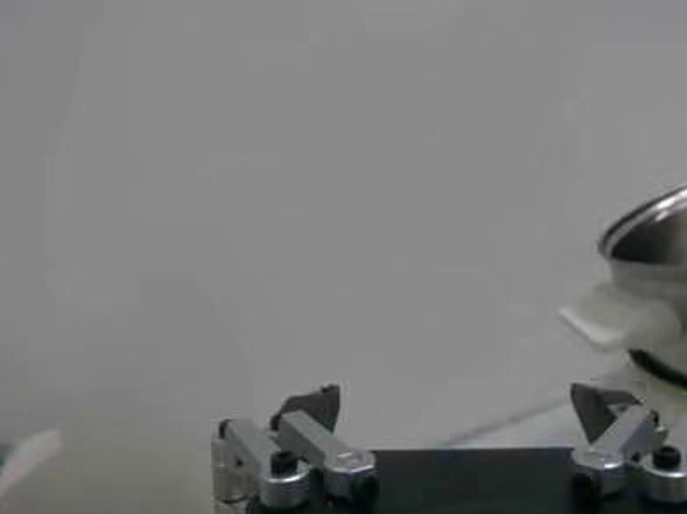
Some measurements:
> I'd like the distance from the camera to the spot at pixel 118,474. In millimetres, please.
729mm
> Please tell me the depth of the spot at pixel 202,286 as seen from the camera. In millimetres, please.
686mm
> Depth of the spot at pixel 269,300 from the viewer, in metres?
0.680m
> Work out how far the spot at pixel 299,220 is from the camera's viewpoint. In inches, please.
26.1in
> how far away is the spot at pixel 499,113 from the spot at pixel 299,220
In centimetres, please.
25.3cm
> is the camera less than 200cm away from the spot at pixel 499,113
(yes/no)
Yes
